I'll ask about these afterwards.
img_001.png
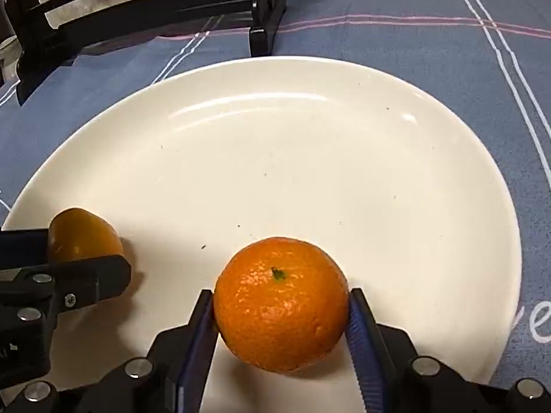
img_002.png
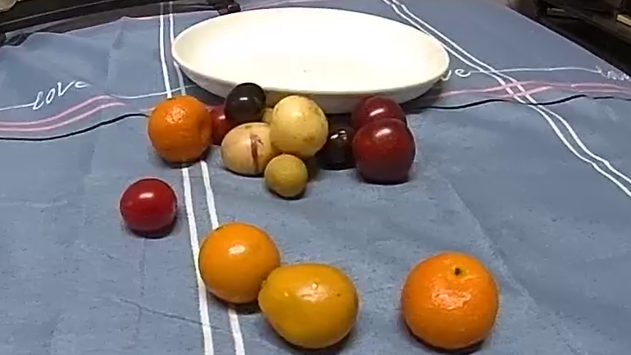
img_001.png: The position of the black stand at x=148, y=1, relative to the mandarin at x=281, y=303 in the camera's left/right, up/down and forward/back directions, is 0.158 m to the left, 0.267 m up and 0.253 m forward.
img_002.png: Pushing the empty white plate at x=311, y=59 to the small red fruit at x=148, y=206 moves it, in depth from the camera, closer
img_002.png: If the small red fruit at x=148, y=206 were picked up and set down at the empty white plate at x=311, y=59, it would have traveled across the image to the right.
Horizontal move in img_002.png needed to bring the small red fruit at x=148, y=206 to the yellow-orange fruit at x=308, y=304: right.
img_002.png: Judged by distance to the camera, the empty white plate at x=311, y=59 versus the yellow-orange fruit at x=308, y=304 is farther.
